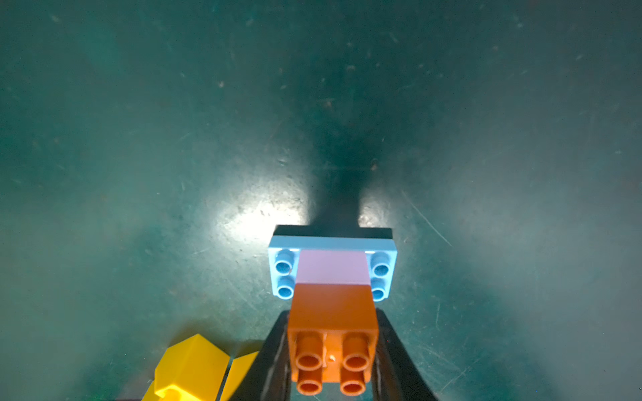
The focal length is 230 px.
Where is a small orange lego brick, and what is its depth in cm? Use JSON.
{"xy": [333, 326], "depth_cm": 7.6}
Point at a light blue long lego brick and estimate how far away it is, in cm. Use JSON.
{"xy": [286, 245], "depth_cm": 10.4}
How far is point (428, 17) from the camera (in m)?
0.070
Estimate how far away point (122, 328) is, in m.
0.140
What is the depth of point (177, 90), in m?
0.079
